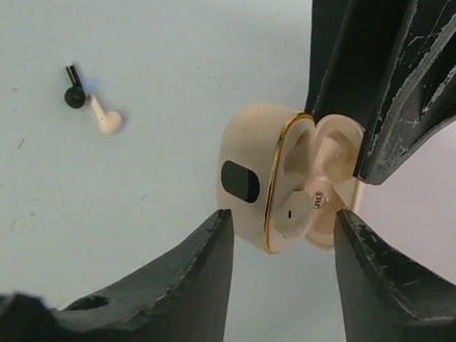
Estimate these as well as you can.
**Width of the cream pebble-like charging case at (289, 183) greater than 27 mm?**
Yes

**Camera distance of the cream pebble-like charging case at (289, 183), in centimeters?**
Roughly 15.4 cm.

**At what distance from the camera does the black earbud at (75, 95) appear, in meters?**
The black earbud at (75, 95) sits about 0.317 m away.

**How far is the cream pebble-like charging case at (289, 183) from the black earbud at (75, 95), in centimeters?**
Roughly 23.0 cm in a straight line.

